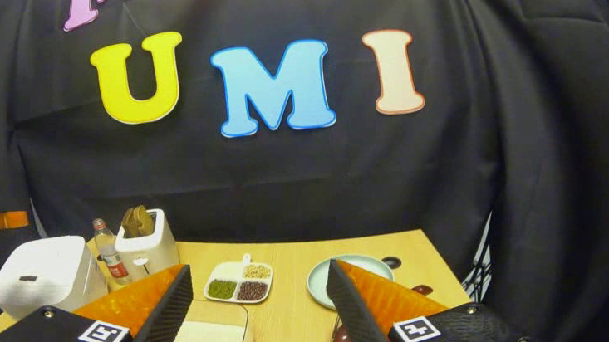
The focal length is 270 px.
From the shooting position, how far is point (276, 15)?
2.180 feet

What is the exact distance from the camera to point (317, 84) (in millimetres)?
735

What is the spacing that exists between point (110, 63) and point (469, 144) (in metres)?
1.200

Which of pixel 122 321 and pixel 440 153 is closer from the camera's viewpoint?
pixel 122 321

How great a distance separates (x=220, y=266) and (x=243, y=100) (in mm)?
519

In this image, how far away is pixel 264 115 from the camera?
74.1cm

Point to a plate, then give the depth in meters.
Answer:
[319, 279], 0.570 meters

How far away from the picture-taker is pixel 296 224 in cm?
83.7

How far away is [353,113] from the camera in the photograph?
2.512 feet

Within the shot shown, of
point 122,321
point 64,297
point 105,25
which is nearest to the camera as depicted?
point 122,321

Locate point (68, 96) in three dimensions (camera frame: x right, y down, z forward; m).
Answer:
(-0.803, -0.288, 0.619)

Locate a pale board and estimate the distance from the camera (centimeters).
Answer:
(209,341), 37.5 centimeters

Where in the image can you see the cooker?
(44,276)

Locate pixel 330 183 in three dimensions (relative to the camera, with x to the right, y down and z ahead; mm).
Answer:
(79, 42, 811)

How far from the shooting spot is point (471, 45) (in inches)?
27.66

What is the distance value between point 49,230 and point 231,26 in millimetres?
1172

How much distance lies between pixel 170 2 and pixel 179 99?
0.377 metres

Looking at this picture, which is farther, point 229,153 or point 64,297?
point 229,153

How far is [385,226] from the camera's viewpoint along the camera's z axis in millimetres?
863

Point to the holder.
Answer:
(343,341)

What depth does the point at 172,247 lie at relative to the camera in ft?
1.999
